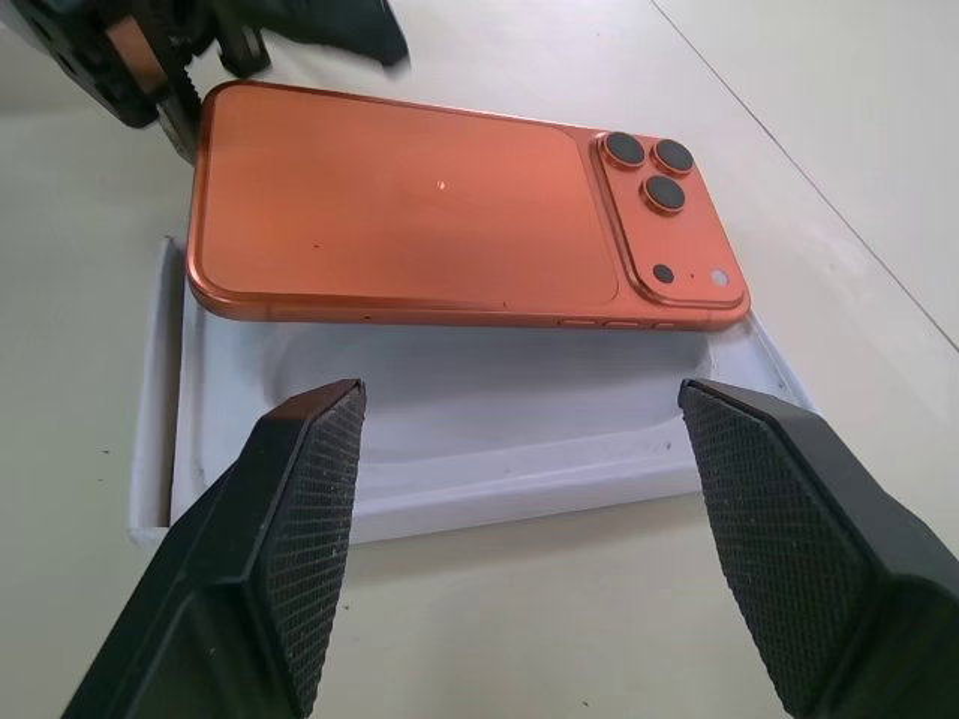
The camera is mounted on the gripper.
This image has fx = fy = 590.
Q1. From the gripper camera's point of view, where exactly is the phone? Please answer with x, y, z in inches using the axes x right, y down, z forward.
A1. -1.2, -1.1, 6.0

